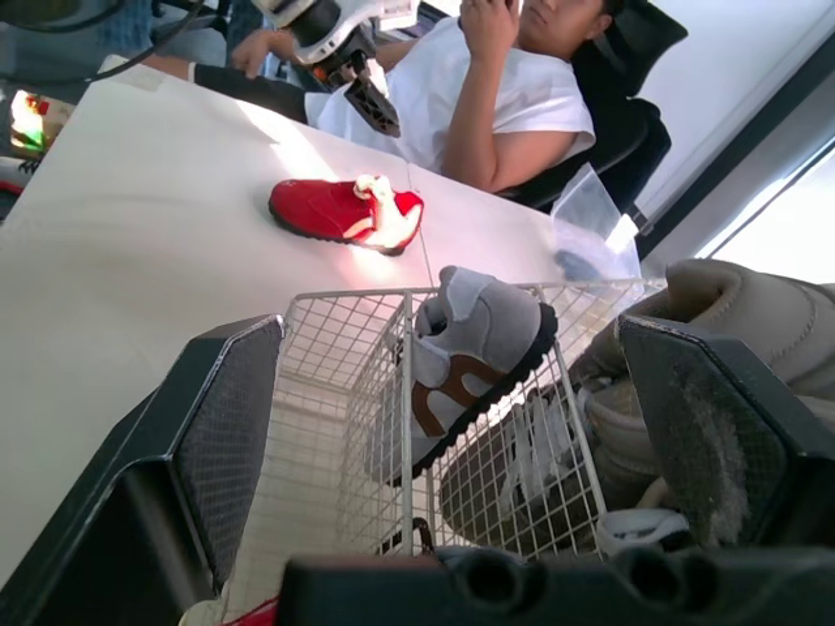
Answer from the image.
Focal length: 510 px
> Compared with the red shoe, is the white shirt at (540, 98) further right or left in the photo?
Right.
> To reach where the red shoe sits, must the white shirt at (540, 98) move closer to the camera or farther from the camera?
Closer.
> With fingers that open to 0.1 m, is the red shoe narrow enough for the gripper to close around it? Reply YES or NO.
YES.
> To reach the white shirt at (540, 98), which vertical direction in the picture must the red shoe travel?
Up.
